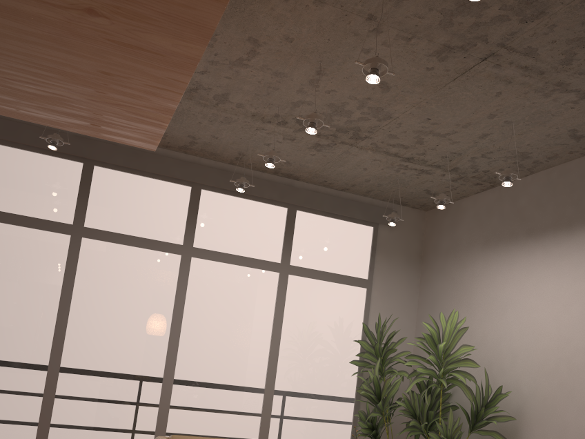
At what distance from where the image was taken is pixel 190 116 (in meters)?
5.21

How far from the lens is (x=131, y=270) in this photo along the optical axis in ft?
18.8

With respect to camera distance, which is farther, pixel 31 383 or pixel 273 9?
pixel 31 383

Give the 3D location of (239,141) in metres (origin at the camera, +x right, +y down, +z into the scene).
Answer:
(-0.47, -0.70, 5.61)

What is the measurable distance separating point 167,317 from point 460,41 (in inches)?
143

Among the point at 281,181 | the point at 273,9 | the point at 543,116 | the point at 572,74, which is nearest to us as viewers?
the point at 273,9

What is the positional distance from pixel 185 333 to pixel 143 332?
1.30ft

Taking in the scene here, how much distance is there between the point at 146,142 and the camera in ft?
11.8

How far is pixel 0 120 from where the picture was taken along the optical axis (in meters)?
5.56

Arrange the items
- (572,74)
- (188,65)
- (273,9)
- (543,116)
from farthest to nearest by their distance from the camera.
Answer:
(543,116) → (572,74) → (273,9) → (188,65)

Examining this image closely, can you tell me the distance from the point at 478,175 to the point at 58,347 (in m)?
4.12

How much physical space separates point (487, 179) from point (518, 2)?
272 centimetres

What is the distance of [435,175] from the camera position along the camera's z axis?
19.1ft

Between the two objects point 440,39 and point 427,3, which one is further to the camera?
point 440,39

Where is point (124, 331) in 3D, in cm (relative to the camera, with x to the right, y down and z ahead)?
(-157, 104, 562)

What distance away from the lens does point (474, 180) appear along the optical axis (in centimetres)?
582

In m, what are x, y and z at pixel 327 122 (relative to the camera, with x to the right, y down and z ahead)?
(0.28, -0.76, 4.96)

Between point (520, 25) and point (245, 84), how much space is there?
1.92m

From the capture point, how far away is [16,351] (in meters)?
5.27

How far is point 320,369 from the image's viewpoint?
6.22m

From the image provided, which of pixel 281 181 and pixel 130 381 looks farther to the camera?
pixel 281 181

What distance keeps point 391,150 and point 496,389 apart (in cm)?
231

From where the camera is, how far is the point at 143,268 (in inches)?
228
